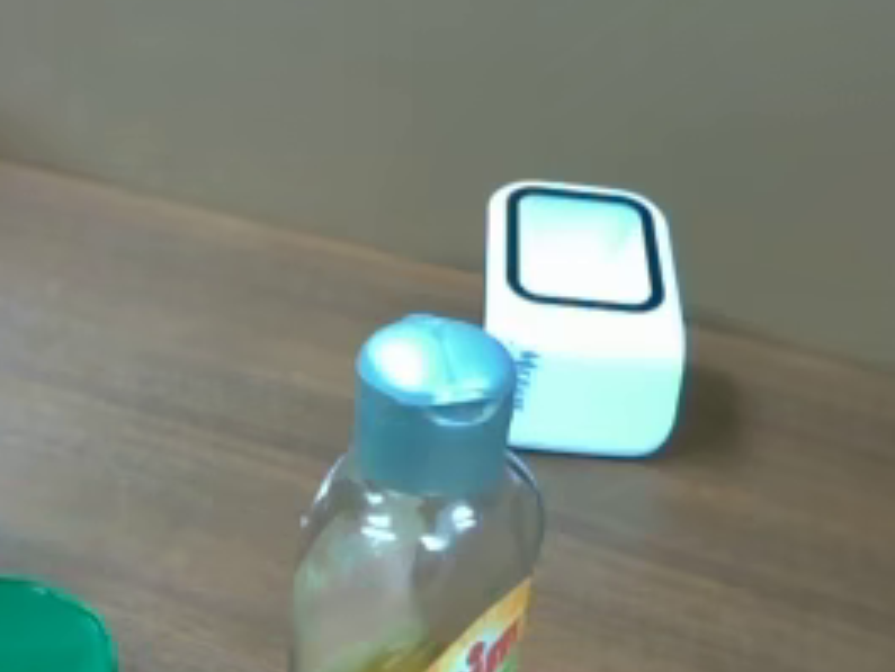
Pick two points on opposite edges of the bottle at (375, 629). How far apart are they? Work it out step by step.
Physical size ≈ 4.5 cm
Edge pixels: (296, 617), (513, 650)
Apparent size = sqrt((513 - 296)^2 + (650 - 617)^2) = 219 px
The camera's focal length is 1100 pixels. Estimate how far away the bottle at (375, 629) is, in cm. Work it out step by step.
Distance from the camera = focal length * physical size / apparent size = 1100 * 4.5 / 219 = 22.6 cm
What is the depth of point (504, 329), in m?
0.48
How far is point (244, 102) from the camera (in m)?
0.67
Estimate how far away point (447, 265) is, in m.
0.67
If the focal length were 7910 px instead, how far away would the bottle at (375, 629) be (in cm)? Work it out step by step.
Distance from the camera = focal length * physical size / apparent size = 7910 * 4.5 / 219 = 162.5 cm
